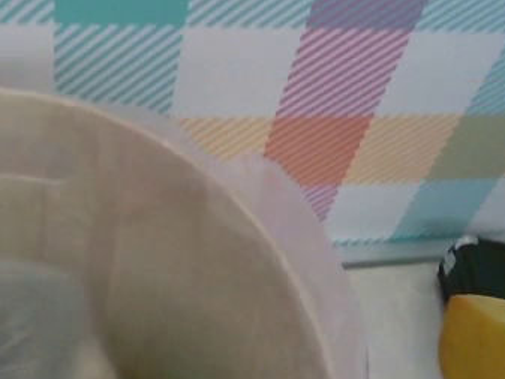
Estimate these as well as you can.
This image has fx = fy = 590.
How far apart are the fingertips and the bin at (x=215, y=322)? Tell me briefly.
I'd put it at 18.7 cm.

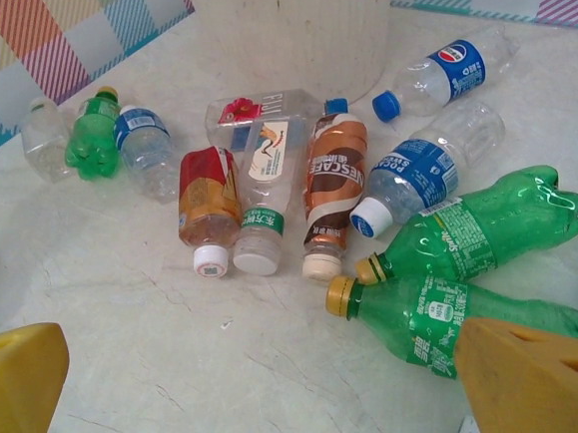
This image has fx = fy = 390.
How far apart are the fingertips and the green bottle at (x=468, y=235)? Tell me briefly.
I'd put it at 23.9 cm.

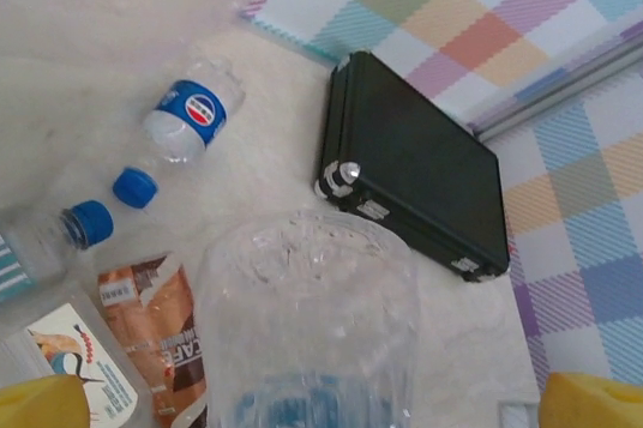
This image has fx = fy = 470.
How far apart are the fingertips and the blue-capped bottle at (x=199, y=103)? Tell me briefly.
I'd put it at 34.4 cm.

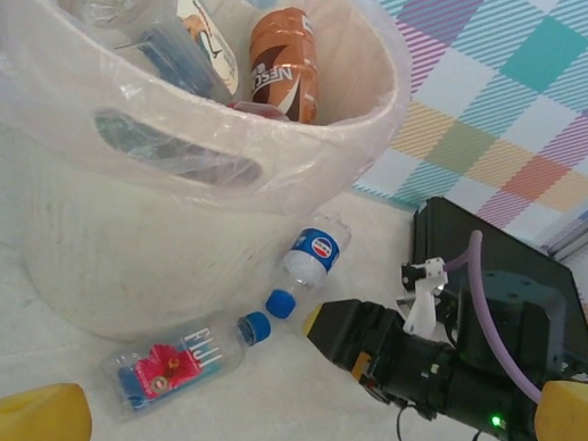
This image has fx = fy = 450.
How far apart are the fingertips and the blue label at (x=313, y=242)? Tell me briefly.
I'd put it at 44.5 cm.

